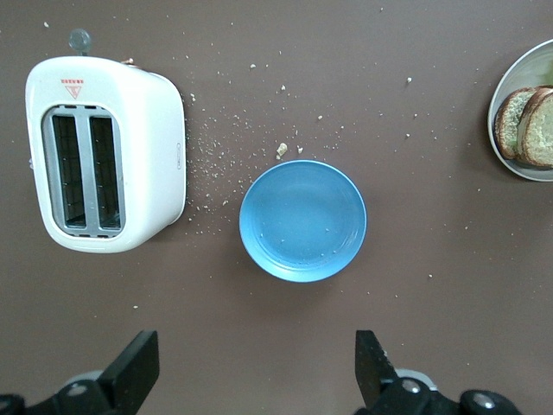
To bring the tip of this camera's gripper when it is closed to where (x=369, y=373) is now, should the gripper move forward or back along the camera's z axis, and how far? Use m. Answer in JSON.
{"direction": "back", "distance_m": 0.040}

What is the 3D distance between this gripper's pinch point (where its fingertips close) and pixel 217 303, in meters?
0.45

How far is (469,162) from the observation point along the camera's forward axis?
51.6cm

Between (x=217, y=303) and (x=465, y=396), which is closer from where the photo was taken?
(x=465, y=396)

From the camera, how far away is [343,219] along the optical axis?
534 mm

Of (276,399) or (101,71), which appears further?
(276,399)

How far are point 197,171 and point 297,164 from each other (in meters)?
0.16

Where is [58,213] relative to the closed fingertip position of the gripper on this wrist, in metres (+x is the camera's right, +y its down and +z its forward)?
(-0.246, -0.060, 0.221)

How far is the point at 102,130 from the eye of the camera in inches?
14.71

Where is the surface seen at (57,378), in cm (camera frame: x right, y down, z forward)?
(-42.5, 32.0, 63.6)

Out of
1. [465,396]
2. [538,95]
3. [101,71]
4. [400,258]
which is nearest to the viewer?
[465,396]

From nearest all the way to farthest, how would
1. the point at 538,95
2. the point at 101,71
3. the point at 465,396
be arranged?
the point at 465,396 < the point at 101,71 < the point at 538,95

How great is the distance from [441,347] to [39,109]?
2.278ft

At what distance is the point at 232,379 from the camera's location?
0.63 meters

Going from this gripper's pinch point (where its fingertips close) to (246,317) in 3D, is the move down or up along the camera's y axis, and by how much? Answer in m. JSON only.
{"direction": "down", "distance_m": 0.127}

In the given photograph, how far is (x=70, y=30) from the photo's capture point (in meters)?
0.49

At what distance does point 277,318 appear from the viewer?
593 mm

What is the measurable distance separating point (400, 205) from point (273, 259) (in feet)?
0.73

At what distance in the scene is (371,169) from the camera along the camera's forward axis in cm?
52.3

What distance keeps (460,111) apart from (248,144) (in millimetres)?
323

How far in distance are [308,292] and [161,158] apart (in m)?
0.33

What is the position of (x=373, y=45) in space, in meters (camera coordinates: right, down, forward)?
(0.136, -0.239, 0.479)

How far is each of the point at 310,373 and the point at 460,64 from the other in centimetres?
57.1

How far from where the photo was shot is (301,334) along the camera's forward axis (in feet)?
1.96

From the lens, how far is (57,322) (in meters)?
0.61

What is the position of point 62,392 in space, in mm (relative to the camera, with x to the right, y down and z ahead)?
(-67, 56, 103)

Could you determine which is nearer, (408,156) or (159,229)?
(159,229)
